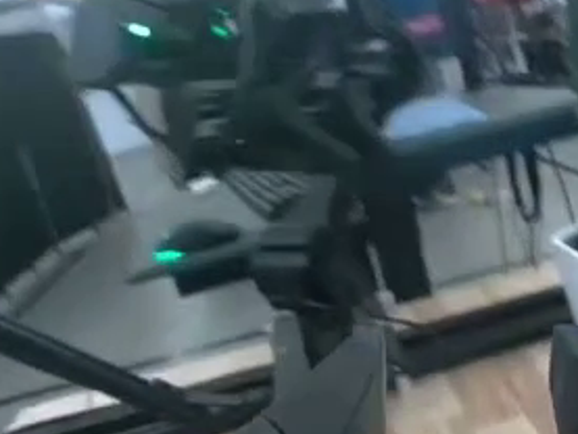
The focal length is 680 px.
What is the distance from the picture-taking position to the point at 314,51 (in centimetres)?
48.2

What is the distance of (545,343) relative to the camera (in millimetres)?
615

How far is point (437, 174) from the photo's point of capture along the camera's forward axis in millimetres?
1026

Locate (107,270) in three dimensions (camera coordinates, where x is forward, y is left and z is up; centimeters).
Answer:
(435.0, 107.3, -32.7)

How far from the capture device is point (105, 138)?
4842 millimetres

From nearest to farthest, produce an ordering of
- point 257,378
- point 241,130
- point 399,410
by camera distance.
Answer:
1. point 241,130
2. point 399,410
3. point 257,378

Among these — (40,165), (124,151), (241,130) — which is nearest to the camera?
(241,130)

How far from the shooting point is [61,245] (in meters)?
4.439

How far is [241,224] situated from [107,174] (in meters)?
3.991

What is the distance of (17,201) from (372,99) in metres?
4.049

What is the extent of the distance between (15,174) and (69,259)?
0.609 metres

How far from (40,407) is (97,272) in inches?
147.38

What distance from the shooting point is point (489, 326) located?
65.1 cm

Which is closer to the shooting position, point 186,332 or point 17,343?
point 17,343

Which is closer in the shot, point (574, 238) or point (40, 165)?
point (574, 238)

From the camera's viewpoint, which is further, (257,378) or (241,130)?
(257,378)

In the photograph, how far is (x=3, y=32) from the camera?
4.363 meters

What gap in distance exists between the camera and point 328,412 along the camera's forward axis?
75 mm

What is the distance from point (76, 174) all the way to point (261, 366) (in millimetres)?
4123

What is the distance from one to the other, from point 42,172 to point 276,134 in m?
4.197

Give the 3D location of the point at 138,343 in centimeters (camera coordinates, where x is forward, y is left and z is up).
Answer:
(315.5, 65.0, -56.4)

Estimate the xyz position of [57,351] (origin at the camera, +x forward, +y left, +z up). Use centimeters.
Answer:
(60.3, 18.9, -11.3)

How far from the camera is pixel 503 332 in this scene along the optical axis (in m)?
0.634
